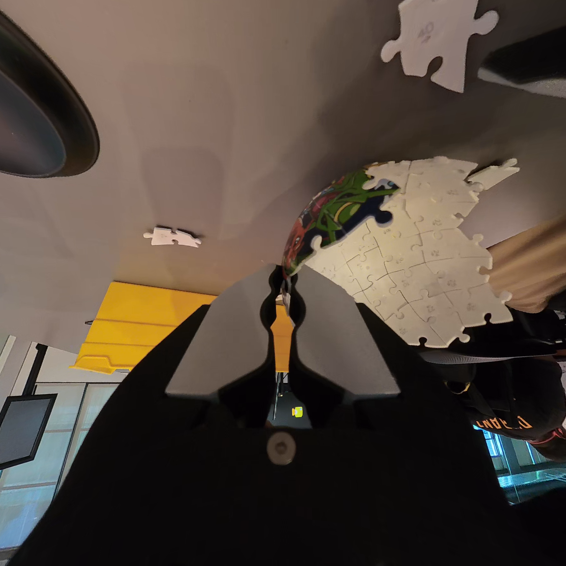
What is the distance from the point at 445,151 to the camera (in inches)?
5.12

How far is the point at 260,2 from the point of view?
0.080m

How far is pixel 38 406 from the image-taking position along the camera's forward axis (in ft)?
4.056

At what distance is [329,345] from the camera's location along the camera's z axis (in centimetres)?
7.7

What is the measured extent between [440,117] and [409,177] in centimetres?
2.8

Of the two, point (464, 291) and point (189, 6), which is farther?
point (464, 291)

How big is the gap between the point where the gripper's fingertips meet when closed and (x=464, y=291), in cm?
12.2

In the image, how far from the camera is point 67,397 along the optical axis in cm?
381.2

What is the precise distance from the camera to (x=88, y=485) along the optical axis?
4.7 centimetres

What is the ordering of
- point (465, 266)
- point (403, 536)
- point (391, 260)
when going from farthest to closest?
point (391, 260)
point (465, 266)
point (403, 536)

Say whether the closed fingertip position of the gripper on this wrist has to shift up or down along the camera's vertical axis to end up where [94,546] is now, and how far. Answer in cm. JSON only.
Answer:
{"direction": "down", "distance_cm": 5.2}

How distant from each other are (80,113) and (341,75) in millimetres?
118

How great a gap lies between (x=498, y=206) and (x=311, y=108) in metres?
0.155

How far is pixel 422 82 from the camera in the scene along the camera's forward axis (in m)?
0.101

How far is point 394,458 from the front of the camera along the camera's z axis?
47 millimetres

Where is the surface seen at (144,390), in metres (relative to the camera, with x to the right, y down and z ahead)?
(-0.037, 0.029, 0.064)

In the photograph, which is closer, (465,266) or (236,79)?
(236,79)

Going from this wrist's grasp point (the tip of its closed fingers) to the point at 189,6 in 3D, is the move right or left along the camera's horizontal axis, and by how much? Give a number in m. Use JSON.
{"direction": "left", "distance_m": 0.032}

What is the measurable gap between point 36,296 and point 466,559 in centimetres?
50.2

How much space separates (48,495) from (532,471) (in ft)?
23.303

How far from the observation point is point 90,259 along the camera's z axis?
0.246 m

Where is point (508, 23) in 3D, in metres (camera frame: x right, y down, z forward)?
(0.080, -0.092, 0.084)

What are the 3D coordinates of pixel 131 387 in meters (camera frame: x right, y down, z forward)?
(-0.041, 0.028, 0.064)

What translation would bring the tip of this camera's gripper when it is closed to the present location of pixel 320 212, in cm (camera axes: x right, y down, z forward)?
(1.6, -2.0, -4.2)

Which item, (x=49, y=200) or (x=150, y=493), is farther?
(x=49, y=200)

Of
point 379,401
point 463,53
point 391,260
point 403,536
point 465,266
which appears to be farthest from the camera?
point 391,260

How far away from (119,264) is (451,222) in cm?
30.1
